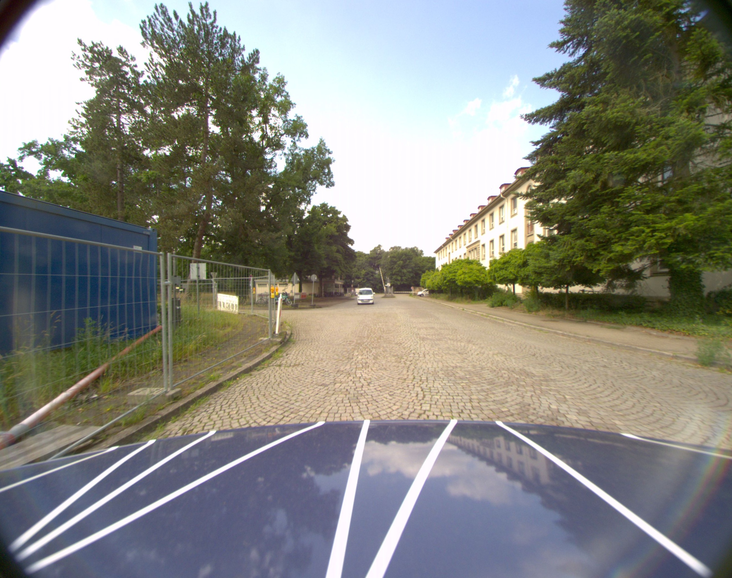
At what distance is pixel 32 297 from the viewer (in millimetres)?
4435

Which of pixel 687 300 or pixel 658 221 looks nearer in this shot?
pixel 658 221

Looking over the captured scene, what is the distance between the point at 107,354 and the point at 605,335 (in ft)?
46.9

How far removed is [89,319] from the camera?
530 centimetres

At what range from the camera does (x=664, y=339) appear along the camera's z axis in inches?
309

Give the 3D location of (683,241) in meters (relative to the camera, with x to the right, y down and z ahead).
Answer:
(8.47, -1.35, 6.88)

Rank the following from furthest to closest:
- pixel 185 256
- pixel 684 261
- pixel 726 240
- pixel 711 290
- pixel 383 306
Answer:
pixel 185 256
pixel 383 306
pixel 711 290
pixel 684 261
pixel 726 240

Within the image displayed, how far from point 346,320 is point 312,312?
6585 mm

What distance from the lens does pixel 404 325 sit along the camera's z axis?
11.7 metres

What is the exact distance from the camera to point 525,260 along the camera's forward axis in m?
14.0

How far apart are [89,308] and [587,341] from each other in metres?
13.2

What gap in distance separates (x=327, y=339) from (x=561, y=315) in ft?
41.3

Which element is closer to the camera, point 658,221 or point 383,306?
point 658,221

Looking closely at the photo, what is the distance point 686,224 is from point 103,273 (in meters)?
13.6

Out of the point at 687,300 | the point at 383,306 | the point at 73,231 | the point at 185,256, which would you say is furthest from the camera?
the point at 185,256

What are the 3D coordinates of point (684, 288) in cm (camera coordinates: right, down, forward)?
(1076, -13, 873)

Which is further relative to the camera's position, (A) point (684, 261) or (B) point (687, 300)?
(B) point (687, 300)

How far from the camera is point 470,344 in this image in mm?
7923

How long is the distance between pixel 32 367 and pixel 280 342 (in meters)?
4.27

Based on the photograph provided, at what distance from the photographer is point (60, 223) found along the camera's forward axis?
4.78 meters

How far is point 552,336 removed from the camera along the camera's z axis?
947 cm

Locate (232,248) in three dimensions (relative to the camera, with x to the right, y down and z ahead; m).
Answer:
(-14.27, -4.56, 27.23)

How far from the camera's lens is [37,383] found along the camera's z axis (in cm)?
347
